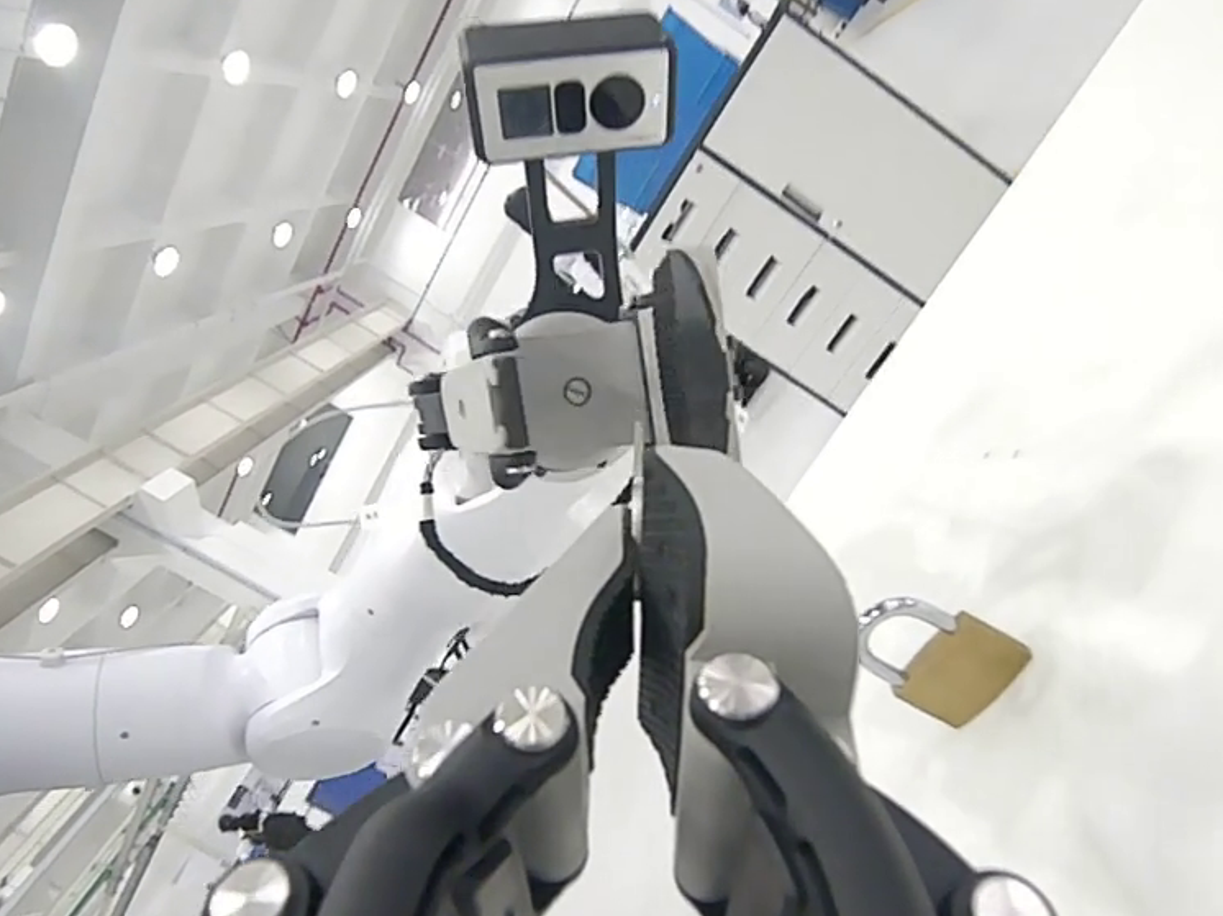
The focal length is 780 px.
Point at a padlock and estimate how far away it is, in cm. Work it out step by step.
Location: (966, 666)
Edge pixels: (910, 704), (956, 615)
Apparent span = √((956 − 910)² + (704 − 615)²) = 100 px
True span ≈ 4.1 cm
Distance = focal length × true span ÷ apparent span = 780 × 4.1 ÷ 100 = 32.0 cm
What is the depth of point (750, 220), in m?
2.38
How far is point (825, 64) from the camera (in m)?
2.23
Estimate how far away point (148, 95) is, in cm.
388.0
